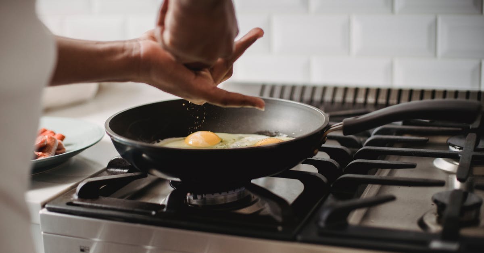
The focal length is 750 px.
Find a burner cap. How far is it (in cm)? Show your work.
Location: (217, 197)
Edges: (186, 200), (249, 193)
Apparent span = √((249 - 186)² + (200 - 193)²) = 63 px
Actual span ≈ 7.1 cm
Distance = focal length · actual span / apparent span = 750 · 7.1 / 63 = 84.5 cm
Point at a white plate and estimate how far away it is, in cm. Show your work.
Location: (71, 141)
Edges: (31, 172), (92, 123)
Apparent span = √((92 - 31)² + (172 - 123)²) = 78 px
Actual span ≈ 11.3 cm
Distance = focal length · actual span / apparent span = 750 · 11.3 / 78 = 108.7 cm
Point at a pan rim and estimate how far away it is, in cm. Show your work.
Location: (174, 149)
Edges: (108, 133), (328, 123)
Apparent span = √((328 - 108)² + (133 - 123)²) = 220 px
Actual span ≈ 23.8 cm
Distance = focal length · actual span / apparent span = 750 · 23.8 / 220 = 81.1 cm
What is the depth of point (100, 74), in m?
0.789
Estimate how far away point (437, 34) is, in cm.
115.6
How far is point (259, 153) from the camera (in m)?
0.775
